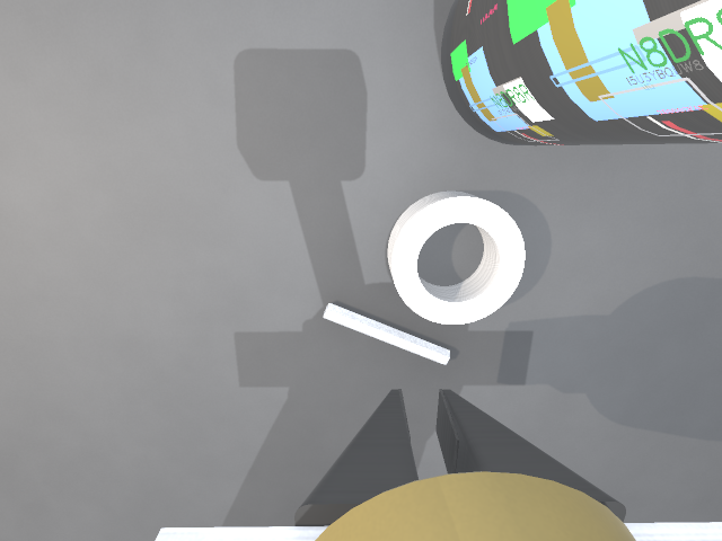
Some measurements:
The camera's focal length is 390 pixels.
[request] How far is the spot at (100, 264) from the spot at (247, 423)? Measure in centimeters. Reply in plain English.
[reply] The spot at (100, 264) and the spot at (247, 423) sit about 9.9 cm from each other.
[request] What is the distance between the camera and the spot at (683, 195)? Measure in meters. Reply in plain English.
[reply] The range from the camera to the spot at (683, 195) is 0.163 m.
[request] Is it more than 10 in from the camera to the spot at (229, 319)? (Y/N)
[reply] N
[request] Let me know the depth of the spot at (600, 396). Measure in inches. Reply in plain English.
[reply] The distance between the lens and the spot at (600, 396) is 7.5 in.
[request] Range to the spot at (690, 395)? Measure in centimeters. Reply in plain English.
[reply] The distance from the camera to the spot at (690, 395) is 19.3 cm.
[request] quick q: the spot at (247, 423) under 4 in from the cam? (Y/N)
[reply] N
